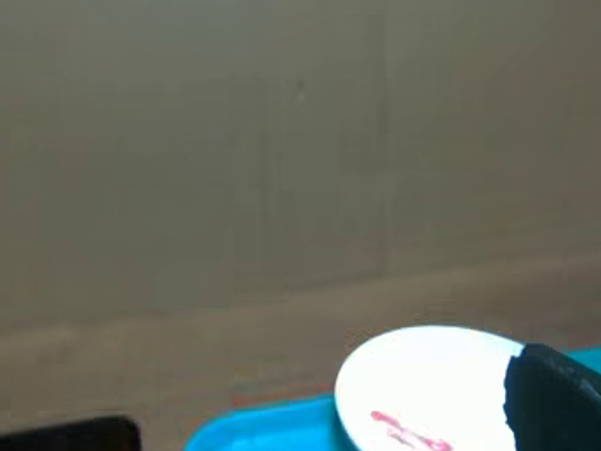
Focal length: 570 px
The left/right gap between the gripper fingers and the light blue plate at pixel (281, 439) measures 3.5 centimetres to the right.
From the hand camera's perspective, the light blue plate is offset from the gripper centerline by 29.8 centimetres down.
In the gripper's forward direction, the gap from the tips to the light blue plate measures 22.1 centimetres.
